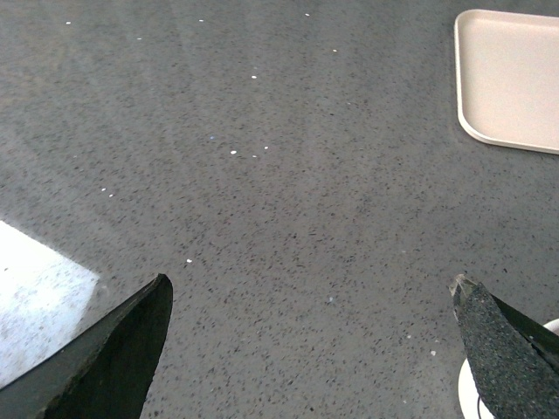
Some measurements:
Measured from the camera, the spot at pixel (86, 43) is 43.3 cm away.
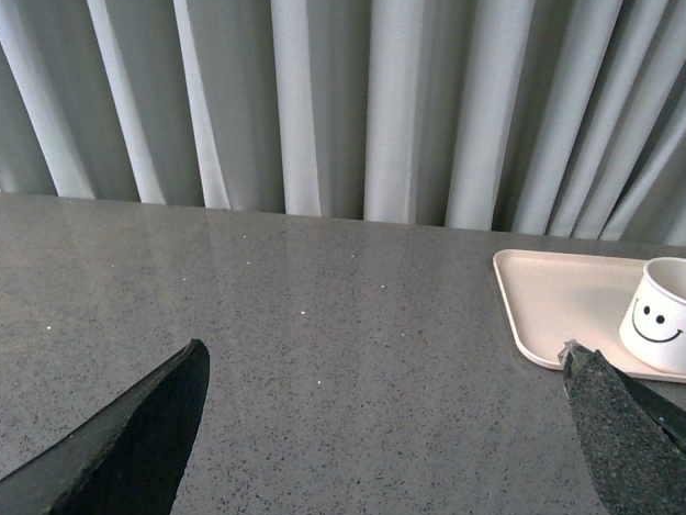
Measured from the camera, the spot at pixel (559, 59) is 54.5 cm away.
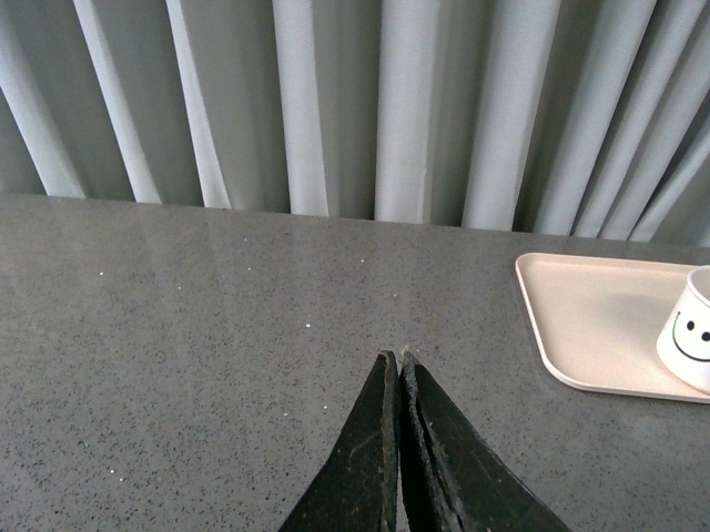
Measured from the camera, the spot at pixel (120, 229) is 62.8 cm away.
